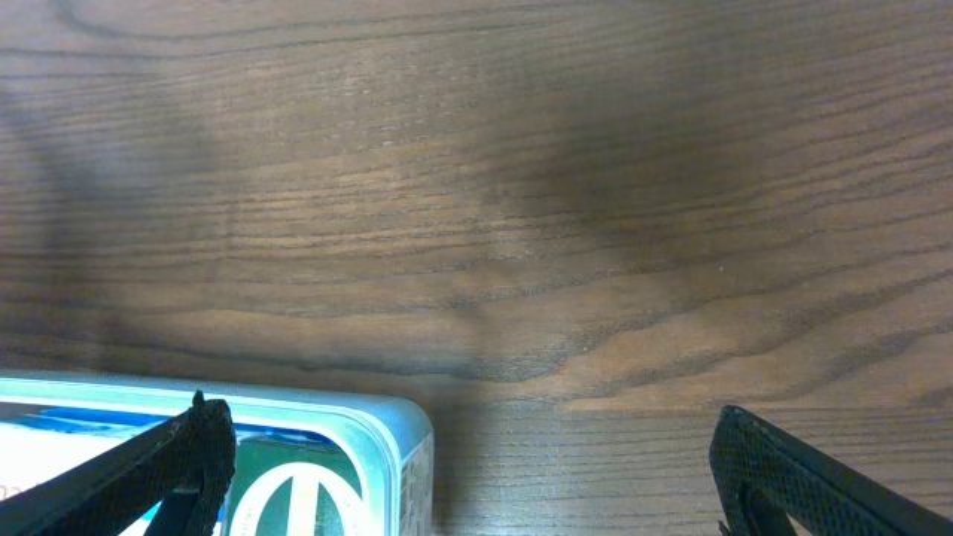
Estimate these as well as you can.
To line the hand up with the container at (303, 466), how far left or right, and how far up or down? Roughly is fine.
left: 62 mm, down: 68 mm
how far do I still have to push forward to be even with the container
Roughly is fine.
57 mm
